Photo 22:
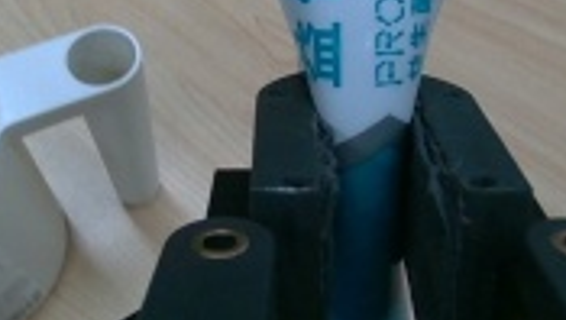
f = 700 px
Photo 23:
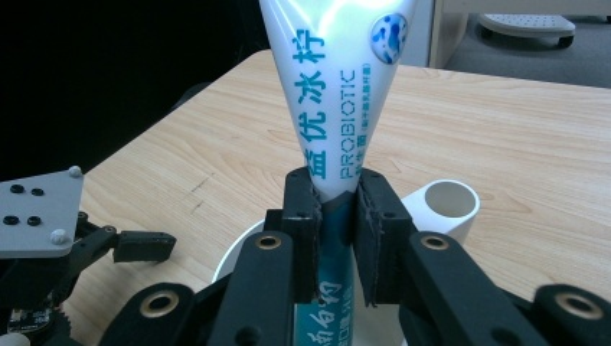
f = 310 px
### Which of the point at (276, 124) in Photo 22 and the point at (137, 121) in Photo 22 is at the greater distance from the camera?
The point at (137, 121) in Photo 22.

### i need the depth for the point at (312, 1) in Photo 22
The camera is 81 mm from the point at (312, 1) in Photo 22.

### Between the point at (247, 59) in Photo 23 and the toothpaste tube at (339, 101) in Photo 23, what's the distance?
I get 467 mm.

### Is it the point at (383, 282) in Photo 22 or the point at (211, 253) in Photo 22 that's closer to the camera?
The nearer one is the point at (211, 253) in Photo 22.

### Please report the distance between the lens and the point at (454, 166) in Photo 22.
80 mm or so.

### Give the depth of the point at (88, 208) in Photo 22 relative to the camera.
It's roughly 283 mm from the lens.

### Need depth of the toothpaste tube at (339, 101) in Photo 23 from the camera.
Around 77 mm.

